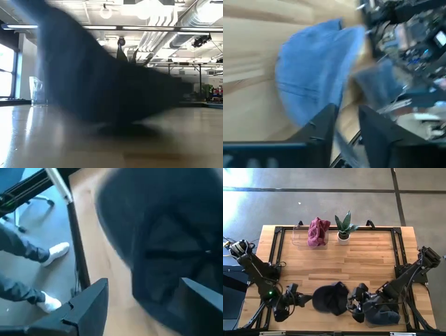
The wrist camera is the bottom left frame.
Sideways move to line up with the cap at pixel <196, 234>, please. Best guess: 10.6 cm right.
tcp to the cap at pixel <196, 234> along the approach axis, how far Roughly 22.1 cm.
